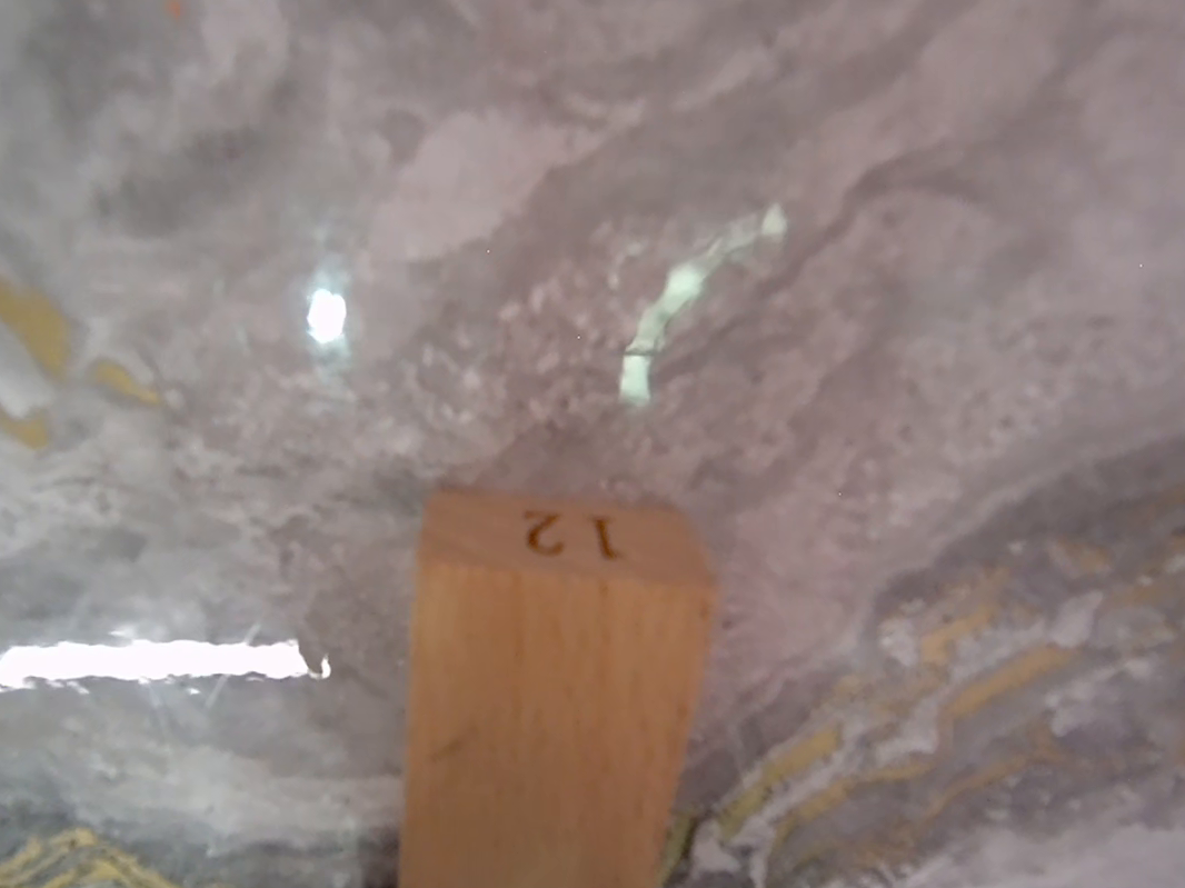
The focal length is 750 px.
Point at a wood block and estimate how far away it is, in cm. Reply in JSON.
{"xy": [564, 602], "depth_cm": 6.1}
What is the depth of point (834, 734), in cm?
8.3
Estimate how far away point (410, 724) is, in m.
0.066
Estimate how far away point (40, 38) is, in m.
0.057
